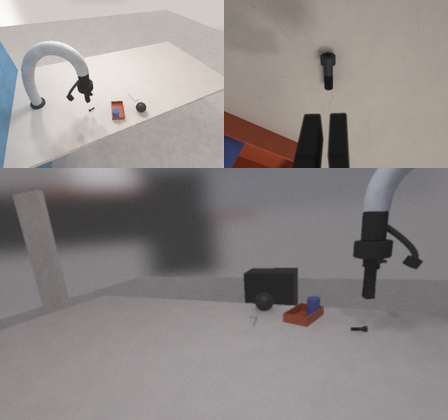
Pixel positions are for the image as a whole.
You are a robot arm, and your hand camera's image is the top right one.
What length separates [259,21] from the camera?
175mm

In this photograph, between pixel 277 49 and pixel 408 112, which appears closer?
pixel 277 49

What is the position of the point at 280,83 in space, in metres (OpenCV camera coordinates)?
(-0.064, -0.001, 0.213)

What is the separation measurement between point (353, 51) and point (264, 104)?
130 mm

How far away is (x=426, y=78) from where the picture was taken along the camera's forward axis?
204 mm

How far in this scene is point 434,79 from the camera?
0.670ft

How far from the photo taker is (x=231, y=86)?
0.218 meters

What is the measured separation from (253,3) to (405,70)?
0.538 ft

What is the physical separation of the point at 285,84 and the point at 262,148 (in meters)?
0.089

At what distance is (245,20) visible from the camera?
0.573 ft

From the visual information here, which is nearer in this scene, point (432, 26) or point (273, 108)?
point (432, 26)

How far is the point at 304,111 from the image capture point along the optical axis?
23.7 cm

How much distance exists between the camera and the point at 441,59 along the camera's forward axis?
0.624ft

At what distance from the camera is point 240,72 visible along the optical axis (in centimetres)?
20.7

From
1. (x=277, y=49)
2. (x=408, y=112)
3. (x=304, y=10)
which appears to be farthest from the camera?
(x=408, y=112)

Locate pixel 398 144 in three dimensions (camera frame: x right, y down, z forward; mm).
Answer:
(91, 88, 267)

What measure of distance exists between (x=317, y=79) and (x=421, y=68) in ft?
0.377

